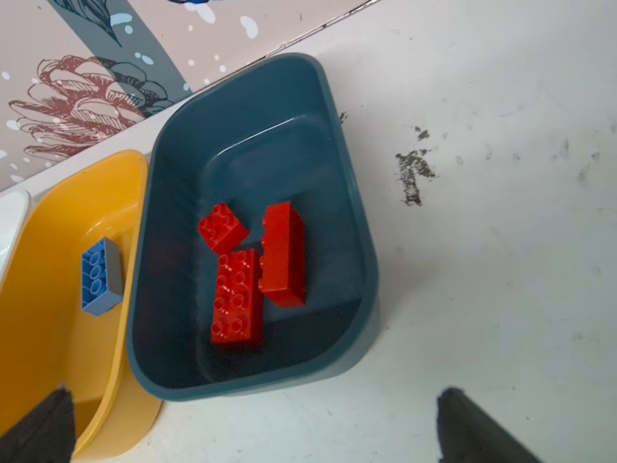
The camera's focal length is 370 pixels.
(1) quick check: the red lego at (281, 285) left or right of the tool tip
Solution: Right.
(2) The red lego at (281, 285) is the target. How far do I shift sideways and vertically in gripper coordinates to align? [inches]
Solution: Go 0.7 inches right and 2.7 inches down.
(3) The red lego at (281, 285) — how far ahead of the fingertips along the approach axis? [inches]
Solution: Looks like 5.0 inches.
